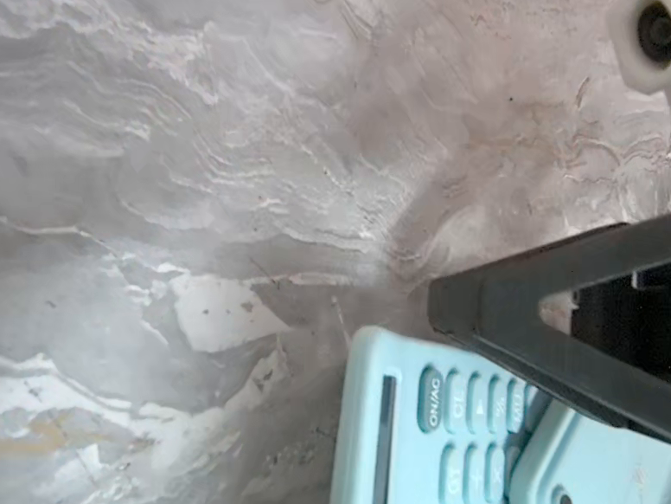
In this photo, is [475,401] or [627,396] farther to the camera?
[475,401]

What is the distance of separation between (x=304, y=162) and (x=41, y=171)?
76 mm

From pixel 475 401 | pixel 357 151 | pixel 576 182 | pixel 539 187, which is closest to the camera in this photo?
pixel 475 401

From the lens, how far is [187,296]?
0.506 feet

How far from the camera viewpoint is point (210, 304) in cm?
15.9

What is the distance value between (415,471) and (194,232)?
0.084 meters

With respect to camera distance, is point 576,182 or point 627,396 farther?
point 576,182

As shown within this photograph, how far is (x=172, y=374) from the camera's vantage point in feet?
0.493

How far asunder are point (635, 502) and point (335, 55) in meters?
0.203

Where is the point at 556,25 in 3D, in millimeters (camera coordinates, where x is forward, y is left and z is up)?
(289, -112, 107)

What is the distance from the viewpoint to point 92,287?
13.9 centimetres

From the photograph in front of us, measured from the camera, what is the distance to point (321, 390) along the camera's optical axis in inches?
7.09

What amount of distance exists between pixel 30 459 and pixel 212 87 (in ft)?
0.320

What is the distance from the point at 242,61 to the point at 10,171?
7.0 centimetres

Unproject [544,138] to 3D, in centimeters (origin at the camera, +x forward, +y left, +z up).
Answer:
(27.4, -9.9, 5.0)

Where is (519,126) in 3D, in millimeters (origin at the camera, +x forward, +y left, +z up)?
(261, -83, 53)

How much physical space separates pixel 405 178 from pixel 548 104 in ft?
0.367

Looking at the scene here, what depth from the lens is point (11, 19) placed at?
132 mm

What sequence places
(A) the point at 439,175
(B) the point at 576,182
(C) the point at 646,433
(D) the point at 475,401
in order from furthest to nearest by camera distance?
(B) the point at 576,182 > (A) the point at 439,175 > (D) the point at 475,401 > (C) the point at 646,433

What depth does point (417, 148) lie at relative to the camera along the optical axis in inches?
8.51

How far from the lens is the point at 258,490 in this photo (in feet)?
0.539

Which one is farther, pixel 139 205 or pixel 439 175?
pixel 439 175

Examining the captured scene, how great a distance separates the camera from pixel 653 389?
0.136 meters
